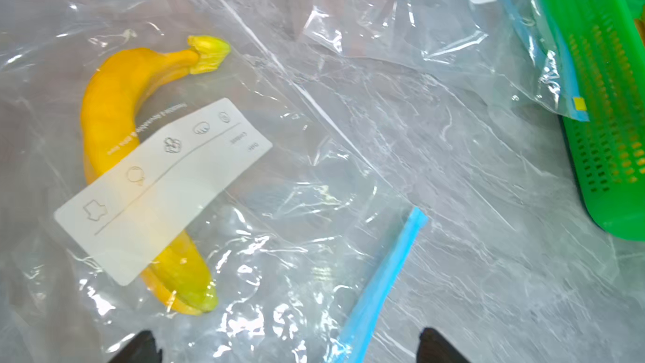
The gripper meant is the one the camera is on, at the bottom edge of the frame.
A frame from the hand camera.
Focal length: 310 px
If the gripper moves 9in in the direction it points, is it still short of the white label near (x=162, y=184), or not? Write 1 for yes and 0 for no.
0

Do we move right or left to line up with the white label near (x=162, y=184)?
left

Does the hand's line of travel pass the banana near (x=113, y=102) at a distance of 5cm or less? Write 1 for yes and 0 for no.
0

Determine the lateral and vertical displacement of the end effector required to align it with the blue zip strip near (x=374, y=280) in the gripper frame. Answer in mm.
right: 69mm, then down: 105mm

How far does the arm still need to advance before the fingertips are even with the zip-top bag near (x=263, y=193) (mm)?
165mm

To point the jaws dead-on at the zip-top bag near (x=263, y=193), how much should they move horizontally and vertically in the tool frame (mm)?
left: 22mm, then down: 50mm

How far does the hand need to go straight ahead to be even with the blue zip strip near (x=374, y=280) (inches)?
5.0in

